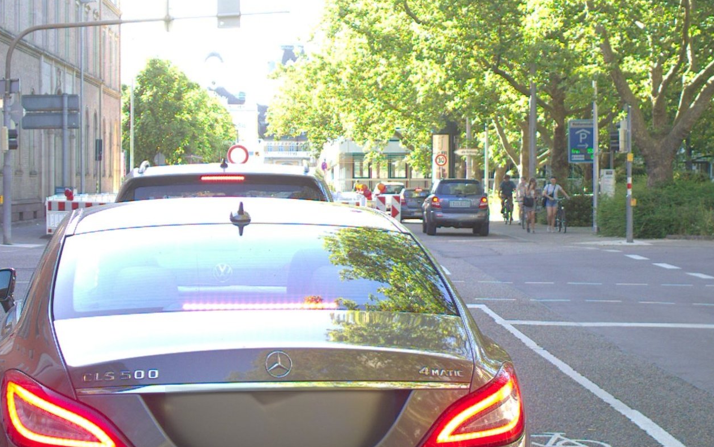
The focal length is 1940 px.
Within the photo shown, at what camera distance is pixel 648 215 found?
5014 cm

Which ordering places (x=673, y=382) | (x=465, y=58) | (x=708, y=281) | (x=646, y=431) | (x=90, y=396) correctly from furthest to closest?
1. (x=465, y=58)
2. (x=708, y=281)
3. (x=673, y=382)
4. (x=646, y=431)
5. (x=90, y=396)

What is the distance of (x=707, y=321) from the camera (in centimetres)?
2161

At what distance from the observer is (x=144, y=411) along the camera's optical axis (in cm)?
566

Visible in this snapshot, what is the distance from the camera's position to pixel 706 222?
50.3m

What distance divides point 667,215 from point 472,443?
4613 centimetres

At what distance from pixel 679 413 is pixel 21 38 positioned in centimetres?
4754

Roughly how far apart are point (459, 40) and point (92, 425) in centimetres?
6408

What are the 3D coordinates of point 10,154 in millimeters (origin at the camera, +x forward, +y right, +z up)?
(56531, -10145, 1993)

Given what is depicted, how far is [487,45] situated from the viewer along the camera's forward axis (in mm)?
68772

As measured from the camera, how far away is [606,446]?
11.2 metres

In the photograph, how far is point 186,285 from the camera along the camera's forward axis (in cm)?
630

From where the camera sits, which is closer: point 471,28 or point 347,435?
point 347,435

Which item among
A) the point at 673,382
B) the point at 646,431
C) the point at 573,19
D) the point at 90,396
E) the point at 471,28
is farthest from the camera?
the point at 471,28

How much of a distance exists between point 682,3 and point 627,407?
1400 inches

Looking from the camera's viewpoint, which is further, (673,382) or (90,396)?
(673,382)

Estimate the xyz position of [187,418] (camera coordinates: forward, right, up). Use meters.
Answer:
(5.68, -0.50, -0.57)

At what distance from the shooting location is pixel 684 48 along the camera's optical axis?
52.0 m

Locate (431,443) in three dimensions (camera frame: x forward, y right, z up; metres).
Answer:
(5.73, 0.22, -0.65)

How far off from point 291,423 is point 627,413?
24.0ft

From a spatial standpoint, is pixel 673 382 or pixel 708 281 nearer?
pixel 673 382

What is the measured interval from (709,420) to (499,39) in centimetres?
6197

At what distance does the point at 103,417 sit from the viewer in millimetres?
5690
